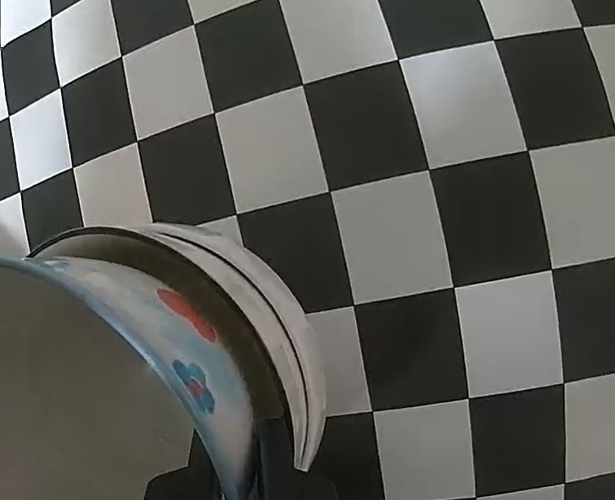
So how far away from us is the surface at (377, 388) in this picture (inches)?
7.3 inches

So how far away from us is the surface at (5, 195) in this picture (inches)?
9.0 inches

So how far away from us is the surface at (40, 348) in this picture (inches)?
5.5 inches

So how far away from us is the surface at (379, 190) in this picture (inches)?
7.2 inches

